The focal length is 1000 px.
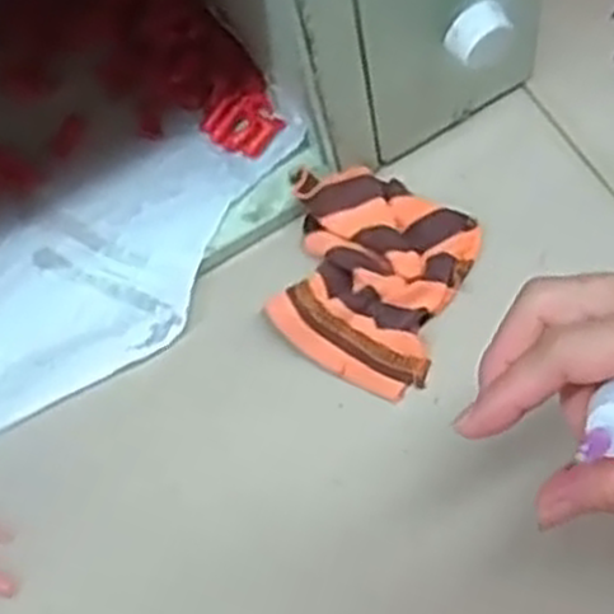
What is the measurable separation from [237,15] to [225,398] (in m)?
0.171

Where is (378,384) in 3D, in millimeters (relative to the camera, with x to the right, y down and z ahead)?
(30, 32, 413)

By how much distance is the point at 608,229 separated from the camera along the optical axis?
43.2 cm

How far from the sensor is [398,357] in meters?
0.412

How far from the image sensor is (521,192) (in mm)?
438

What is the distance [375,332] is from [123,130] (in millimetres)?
147

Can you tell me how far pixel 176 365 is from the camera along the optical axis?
0.428 meters

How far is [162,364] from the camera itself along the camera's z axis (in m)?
0.428

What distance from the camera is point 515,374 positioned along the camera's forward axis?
1.015 ft

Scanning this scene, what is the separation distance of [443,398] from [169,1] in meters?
0.219

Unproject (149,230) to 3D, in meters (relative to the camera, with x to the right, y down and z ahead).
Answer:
(-0.066, -0.032, 0.438)

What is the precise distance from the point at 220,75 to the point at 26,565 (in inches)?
8.63

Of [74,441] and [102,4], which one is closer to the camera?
[74,441]

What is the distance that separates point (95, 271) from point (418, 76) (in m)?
0.158

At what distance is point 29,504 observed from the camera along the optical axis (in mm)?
417

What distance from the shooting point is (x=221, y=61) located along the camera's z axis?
453 millimetres

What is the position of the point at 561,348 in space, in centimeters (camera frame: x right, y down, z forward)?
(7.7, 1.3, 29.8)

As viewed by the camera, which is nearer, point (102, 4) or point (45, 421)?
point (45, 421)

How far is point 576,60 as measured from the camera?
0.462 m

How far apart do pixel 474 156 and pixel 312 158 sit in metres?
0.073

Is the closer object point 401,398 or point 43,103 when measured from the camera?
point 401,398
